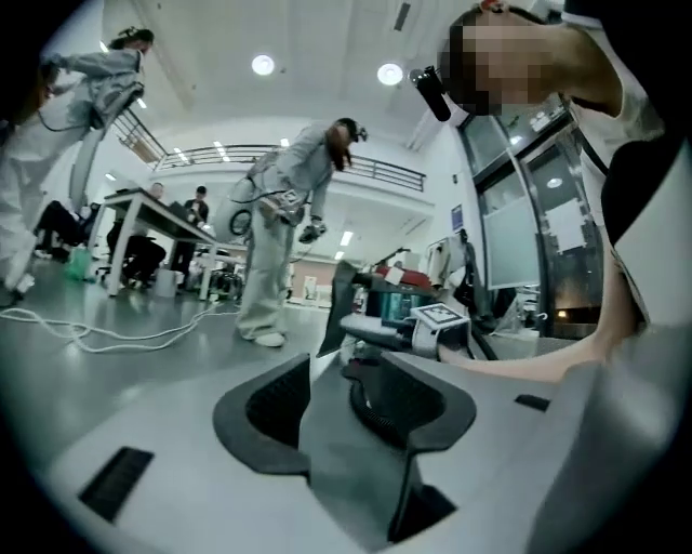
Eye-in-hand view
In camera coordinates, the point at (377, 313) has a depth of 64.5 cm.
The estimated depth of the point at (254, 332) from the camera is 69.9 cm.
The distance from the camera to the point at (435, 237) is 322.7 cm.
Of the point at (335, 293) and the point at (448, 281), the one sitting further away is the point at (448, 281).
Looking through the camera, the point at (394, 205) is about 326.0 cm away.
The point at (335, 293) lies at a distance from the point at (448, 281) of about 226.8 cm.
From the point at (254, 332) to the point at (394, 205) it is 344.4 cm.
